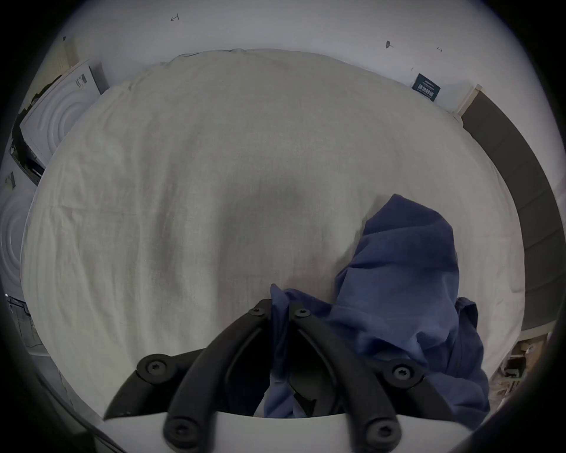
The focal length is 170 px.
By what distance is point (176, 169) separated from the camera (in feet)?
0.47

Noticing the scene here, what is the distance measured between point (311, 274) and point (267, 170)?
0.330 ft

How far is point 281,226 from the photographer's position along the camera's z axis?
0.13 m

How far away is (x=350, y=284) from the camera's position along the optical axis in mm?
104

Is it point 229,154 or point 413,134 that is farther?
point 413,134

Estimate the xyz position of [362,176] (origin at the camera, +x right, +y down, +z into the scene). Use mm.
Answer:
(86, -56, 164)

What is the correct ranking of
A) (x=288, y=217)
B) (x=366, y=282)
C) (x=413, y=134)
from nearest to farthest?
(x=366, y=282) → (x=288, y=217) → (x=413, y=134)

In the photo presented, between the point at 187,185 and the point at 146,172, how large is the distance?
67mm

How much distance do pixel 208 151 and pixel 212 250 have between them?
0.11 metres

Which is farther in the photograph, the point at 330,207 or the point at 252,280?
the point at 330,207

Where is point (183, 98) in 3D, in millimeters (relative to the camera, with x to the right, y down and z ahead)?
(-176, -227, 204)

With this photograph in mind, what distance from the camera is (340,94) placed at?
246mm

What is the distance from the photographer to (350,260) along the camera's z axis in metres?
0.13

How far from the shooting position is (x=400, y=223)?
4.40 inches

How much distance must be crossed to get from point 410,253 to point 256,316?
0.11 meters

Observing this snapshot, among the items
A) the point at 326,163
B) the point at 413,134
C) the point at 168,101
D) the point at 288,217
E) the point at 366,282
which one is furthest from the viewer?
the point at 413,134

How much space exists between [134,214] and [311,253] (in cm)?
17.1

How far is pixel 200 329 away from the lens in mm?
99

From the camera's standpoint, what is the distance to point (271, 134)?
0.17m

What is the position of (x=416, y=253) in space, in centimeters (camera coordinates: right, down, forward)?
(9.6, 1.9, 9.5)

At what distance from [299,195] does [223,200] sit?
0.07 metres

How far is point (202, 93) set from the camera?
21.2cm

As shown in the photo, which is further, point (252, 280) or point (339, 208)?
point (339, 208)
